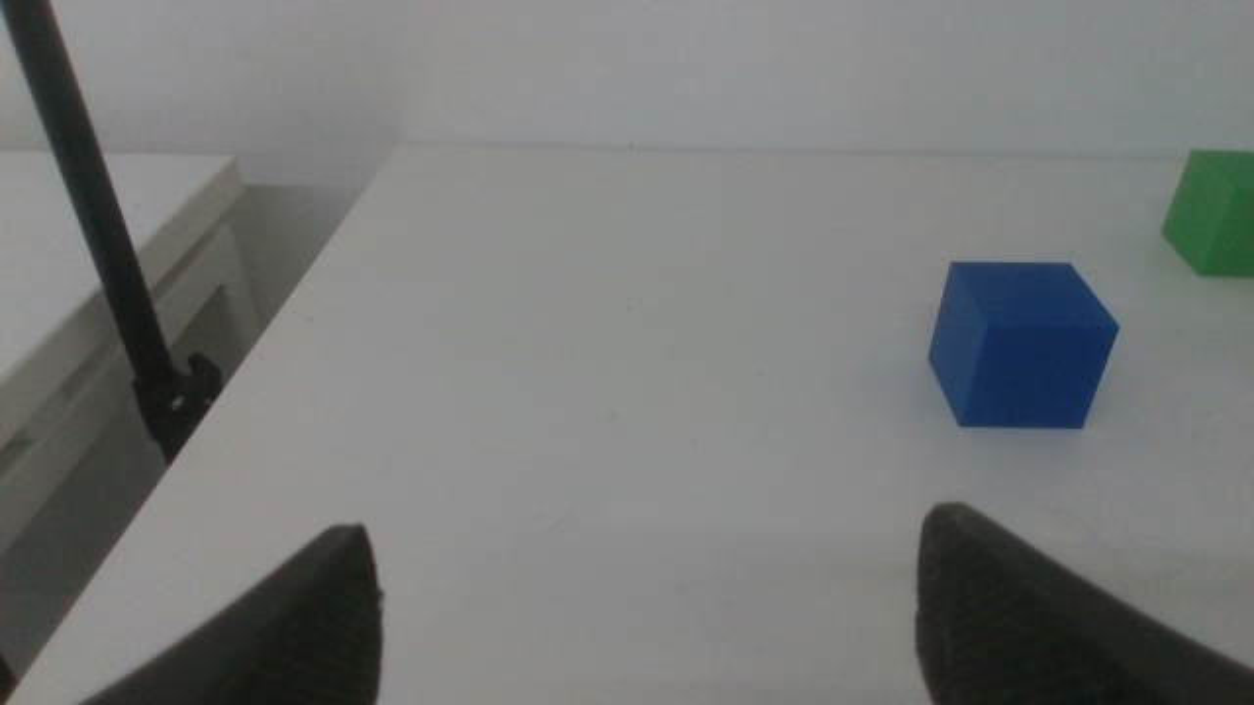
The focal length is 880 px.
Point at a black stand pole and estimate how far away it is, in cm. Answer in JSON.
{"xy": [98, 234], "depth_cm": 41.4}
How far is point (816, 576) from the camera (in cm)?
29.9
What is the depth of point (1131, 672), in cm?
7.5
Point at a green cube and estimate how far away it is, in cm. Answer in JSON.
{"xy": [1213, 212], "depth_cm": 45.9}
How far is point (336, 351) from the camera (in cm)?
41.2
